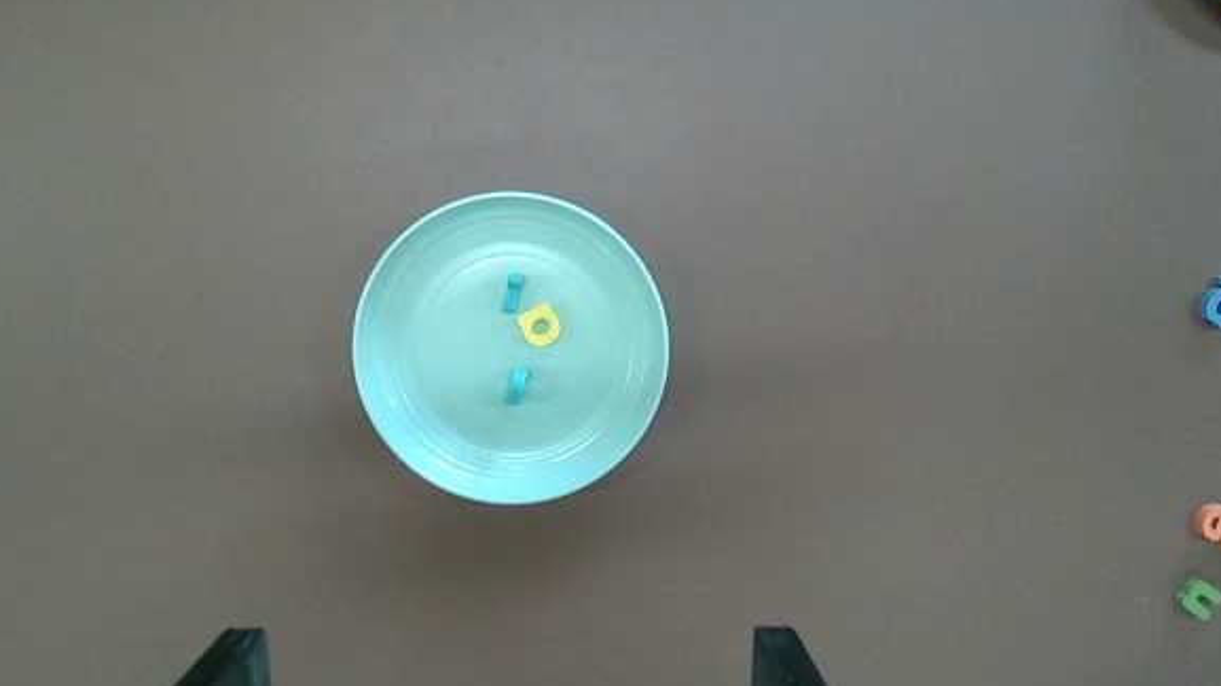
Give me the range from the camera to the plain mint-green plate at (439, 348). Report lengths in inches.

About 21.0 inches

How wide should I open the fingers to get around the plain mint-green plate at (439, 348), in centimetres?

About 19.6 centimetres

